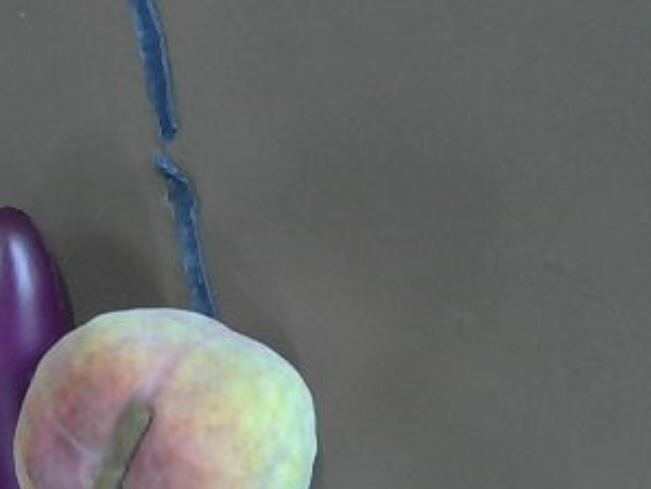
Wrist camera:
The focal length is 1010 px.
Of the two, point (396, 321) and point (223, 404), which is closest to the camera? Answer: Point (223, 404).
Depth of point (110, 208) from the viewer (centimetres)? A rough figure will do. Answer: Approx. 33cm.
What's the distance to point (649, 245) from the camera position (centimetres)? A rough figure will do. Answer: Approx. 29cm.
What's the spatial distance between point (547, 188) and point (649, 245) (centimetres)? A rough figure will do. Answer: Approx. 3cm.
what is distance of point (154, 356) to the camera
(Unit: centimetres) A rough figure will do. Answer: Approx. 26cm.
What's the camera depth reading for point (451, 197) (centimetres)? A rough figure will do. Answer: Approx. 30cm.
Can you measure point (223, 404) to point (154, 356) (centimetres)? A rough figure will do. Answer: Approx. 2cm.
